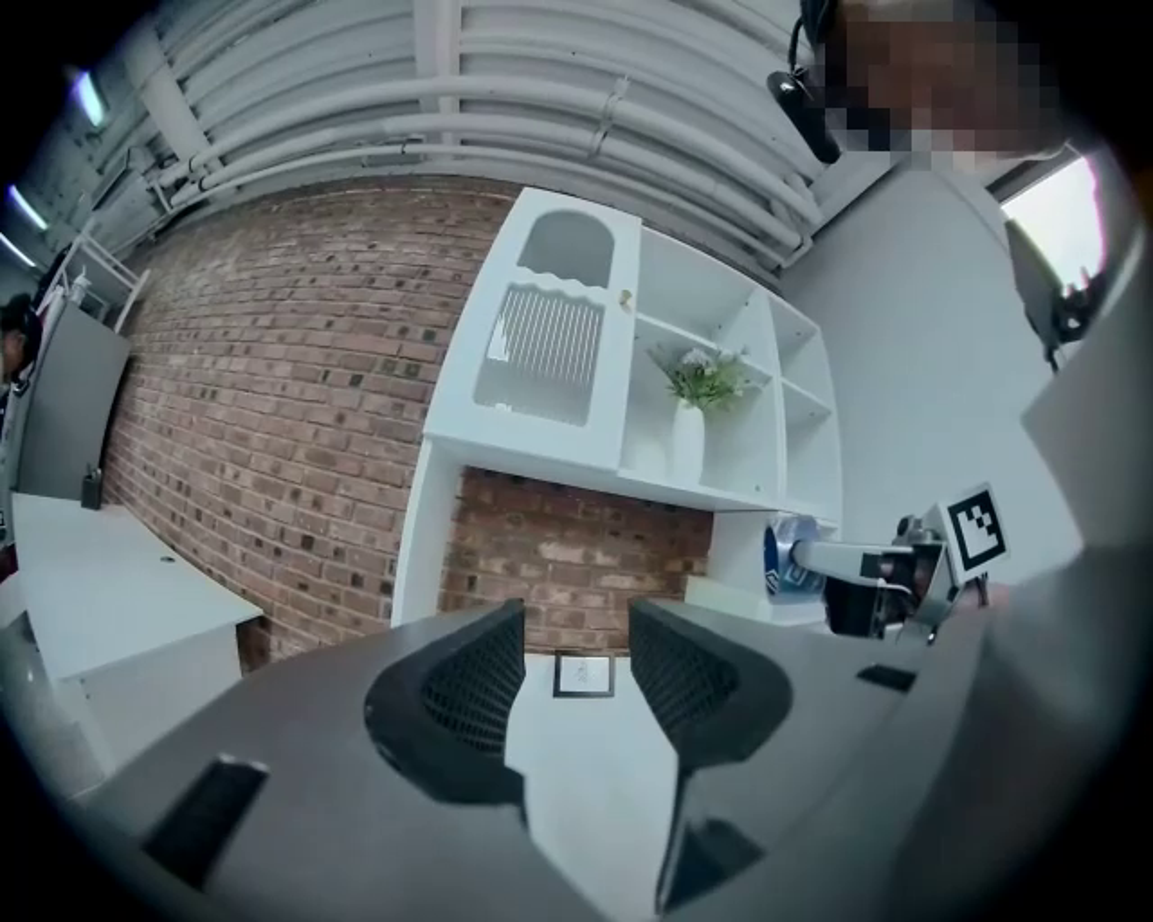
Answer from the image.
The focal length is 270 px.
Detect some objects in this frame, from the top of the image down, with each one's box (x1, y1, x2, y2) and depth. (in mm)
1. white cabinet: [425, 189, 641, 470]; 436 mm
2. green plant: [649, 348, 755, 411]; 536 mm
3. white vase: [670, 400, 704, 484]; 547 mm

